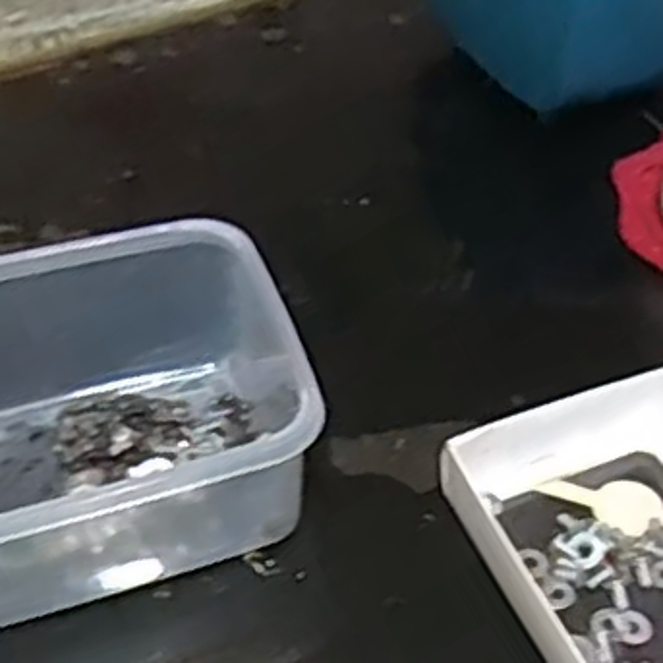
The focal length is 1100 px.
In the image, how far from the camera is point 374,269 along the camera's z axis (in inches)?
34.55

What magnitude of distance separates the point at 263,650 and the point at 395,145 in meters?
0.494

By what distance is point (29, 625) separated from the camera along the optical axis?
0.515 meters

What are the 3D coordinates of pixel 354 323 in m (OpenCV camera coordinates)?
(0.019, -0.005, 0.878)

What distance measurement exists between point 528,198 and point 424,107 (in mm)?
110

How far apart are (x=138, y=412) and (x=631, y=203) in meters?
0.337

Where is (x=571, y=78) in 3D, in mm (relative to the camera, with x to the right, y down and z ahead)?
(155, -161, 721)

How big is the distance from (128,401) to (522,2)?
36.3cm

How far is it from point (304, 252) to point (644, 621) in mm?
461

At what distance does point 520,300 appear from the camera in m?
0.870

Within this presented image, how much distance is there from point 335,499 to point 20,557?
154 mm

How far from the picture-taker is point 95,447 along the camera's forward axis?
0.563 meters

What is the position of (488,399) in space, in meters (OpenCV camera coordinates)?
(0.122, 0.053, 0.851)

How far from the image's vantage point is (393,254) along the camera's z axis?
87.9 cm

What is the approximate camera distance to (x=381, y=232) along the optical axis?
0.878 m

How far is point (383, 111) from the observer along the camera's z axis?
891 millimetres

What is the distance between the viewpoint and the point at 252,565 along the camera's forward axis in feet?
1.753

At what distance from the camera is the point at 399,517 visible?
0.551 meters
